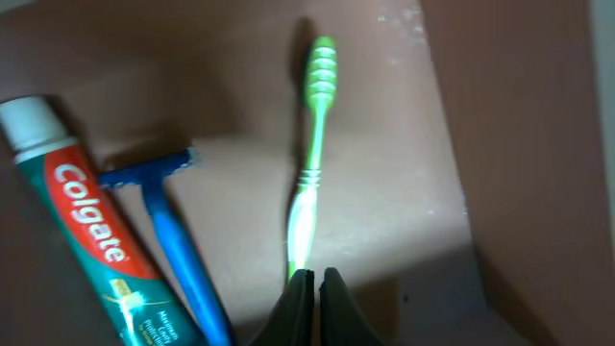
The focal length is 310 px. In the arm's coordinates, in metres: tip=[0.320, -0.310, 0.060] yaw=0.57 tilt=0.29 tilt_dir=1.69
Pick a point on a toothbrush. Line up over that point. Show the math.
Toothbrush: pixel (312, 164)
Where the gripper would land: (292, 220)
Error right in the picture ≈ 0.008 m
Error up in the picture ≈ 0.028 m
Picture right, in the arm's axes = (cos(yaw), sin(yaw)) = (cos(0.57), sin(0.57)) = (0.842, 0.540)
Picture up, in the arm's axes = (-sin(yaw), cos(yaw)) = (-0.540, 0.842)
Move = error right * picture right + error up * picture up = 0.008 * (0.842, 0.540) + 0.028 * (-0.540, 0.842) = (-0.008, 0.028) m
New position = tip + move = (0.320, -0.310) + (-0.008, 0.028) = (0.312, -0.282) m
Distance to move = sqrt((-0.008)^2 + 0.028^2) = 0.029 m
Lined up before moving (within 0.02 m)? 0.029 >= 0.02, so no
